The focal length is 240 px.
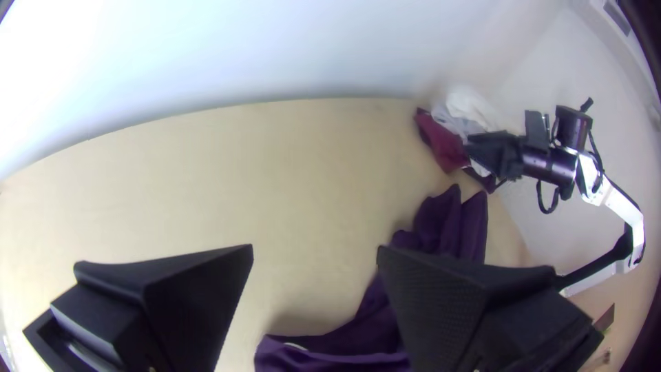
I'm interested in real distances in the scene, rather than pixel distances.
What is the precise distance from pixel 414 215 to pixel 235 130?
35.2 centimetres

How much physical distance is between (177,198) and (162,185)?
1.23 inches

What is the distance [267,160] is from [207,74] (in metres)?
0.26

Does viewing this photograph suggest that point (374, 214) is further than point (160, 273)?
Yes

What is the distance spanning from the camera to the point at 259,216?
0.31 metres

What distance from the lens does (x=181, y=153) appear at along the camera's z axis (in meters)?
0.31

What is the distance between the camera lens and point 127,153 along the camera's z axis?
0.28 metres

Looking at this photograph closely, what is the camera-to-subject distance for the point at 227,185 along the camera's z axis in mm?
317

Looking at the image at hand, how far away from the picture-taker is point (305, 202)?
347 mm

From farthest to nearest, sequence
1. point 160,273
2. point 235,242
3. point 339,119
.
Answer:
point 339,119 → point 235,242 → point 160,273

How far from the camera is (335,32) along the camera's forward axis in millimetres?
478

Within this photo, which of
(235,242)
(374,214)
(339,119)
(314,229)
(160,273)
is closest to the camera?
(160,273)

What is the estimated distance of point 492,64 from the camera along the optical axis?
36.38 inches

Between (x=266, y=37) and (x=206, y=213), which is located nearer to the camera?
(x=206, y=213)

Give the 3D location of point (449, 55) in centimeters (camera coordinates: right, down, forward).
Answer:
(55.7, -55.2, 73.9)

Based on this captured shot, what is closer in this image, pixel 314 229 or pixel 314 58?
pixel 314 229

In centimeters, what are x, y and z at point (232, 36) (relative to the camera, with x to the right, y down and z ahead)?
(-16.0, -30.3, 37.8)

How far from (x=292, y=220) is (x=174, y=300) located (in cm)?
27.3

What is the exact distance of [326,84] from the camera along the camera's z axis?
63.3 cm

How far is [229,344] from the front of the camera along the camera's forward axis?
0.21 metres

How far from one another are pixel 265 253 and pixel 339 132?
28.3cm

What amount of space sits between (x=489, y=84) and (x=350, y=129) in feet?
4.62

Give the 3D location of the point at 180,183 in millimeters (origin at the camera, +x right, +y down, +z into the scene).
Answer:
(-184, -10, 291)
